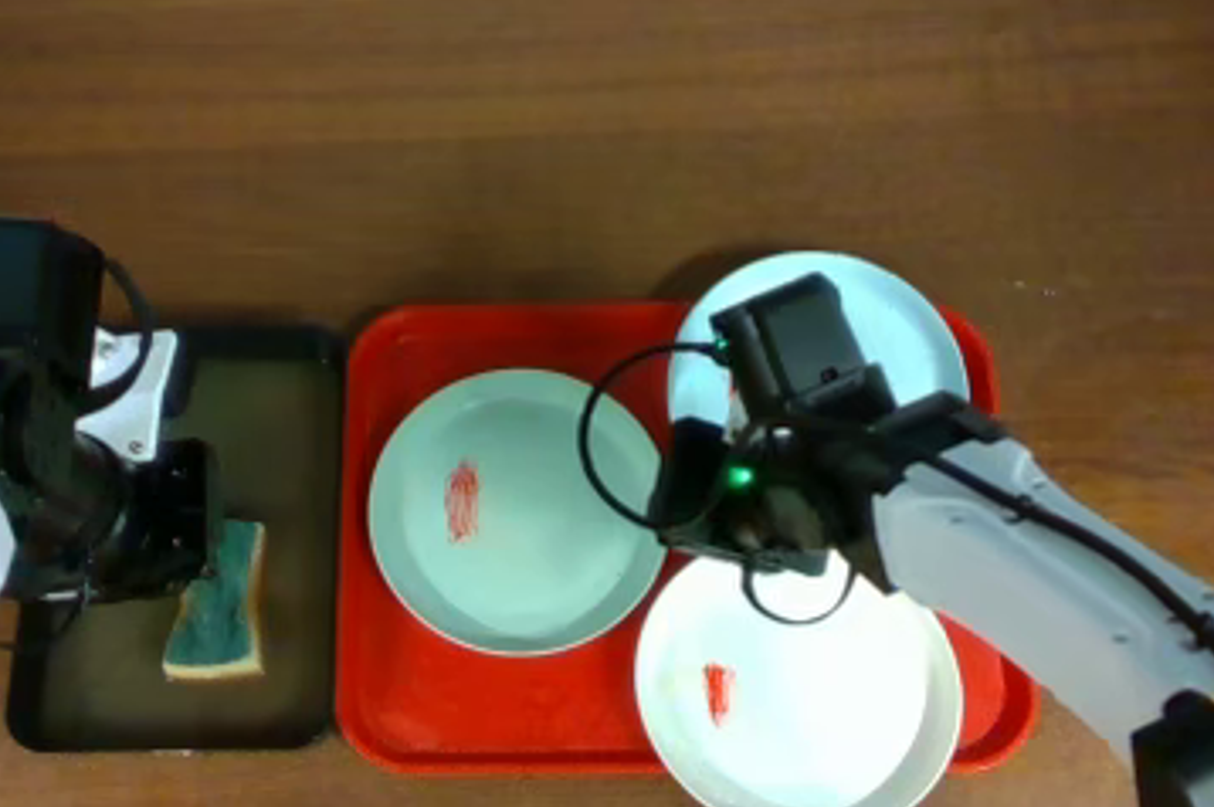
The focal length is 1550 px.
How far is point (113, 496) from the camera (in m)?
0.650
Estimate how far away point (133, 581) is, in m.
0.682
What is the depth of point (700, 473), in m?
0.811
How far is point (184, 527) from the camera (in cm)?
68.4
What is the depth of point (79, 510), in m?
0.626
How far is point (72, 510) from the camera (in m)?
0.622
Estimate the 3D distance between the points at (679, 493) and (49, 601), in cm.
31.8
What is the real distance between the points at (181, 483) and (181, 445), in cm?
1.7
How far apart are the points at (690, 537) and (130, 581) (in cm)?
28.8
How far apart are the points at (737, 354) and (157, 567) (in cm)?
28.4
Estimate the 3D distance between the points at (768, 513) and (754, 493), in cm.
1.4
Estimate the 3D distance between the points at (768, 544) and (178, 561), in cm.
29.7
